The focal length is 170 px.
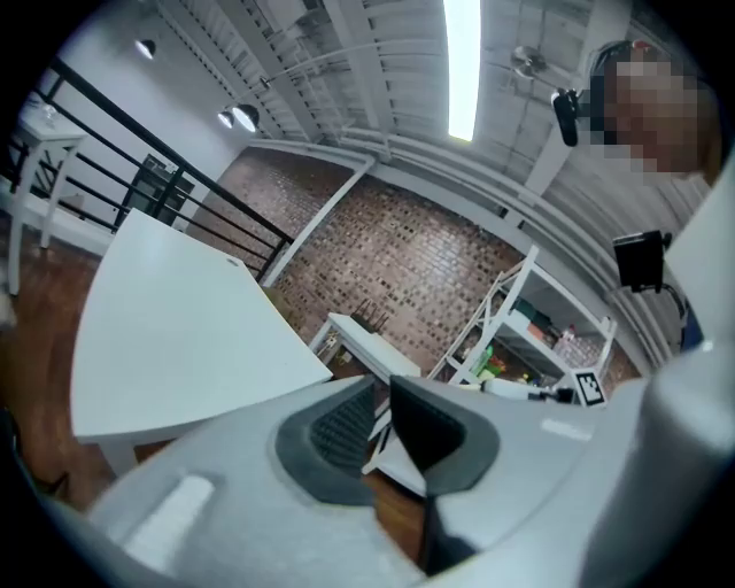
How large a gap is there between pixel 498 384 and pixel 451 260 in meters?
1.64

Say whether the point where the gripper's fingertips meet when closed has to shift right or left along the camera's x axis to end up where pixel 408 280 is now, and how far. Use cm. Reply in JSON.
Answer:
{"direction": "right", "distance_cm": 34.5}

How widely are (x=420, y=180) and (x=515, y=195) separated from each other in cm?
111.5

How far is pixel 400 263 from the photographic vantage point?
5.739 ft

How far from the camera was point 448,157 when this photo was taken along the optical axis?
133.6 cm

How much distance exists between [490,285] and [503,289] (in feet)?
0.42

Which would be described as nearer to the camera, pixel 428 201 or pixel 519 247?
pixel 519 247

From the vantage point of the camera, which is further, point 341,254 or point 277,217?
point 277,217

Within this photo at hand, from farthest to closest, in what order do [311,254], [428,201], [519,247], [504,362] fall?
[311,254]
[428,201]
[519,247]
[504,362]

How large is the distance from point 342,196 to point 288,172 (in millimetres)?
1525

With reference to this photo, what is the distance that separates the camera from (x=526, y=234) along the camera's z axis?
145.9 centimetres

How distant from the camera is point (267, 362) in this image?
1.200ft

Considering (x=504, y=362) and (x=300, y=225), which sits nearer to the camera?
(x=504, y=362)

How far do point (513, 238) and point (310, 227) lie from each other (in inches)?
91.16

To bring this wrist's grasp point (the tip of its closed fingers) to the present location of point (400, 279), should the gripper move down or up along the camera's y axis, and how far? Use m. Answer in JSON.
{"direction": "up", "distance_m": 0.166}

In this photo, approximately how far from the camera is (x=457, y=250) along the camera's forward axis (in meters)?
1.63

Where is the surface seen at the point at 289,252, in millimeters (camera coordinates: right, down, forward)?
(-1011, -474, 1966)

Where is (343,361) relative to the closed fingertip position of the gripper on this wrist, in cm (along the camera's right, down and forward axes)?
(-29.3, 64.7, 152.0)

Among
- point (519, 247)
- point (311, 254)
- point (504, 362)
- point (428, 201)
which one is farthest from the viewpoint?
point (311, 254)

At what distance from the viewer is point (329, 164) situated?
239.2 centimetres

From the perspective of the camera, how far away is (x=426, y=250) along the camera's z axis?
5.611 feet

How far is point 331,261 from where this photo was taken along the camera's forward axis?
195.4 centimetres

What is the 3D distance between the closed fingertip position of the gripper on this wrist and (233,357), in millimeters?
370

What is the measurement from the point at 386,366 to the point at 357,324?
0.51 metres

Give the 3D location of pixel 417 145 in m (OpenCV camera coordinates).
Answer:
(0.456, -1.488, 1.426)

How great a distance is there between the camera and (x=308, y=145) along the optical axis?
246.8cm

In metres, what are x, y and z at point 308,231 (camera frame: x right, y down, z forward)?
(-0.785, -0.726, 1.973)
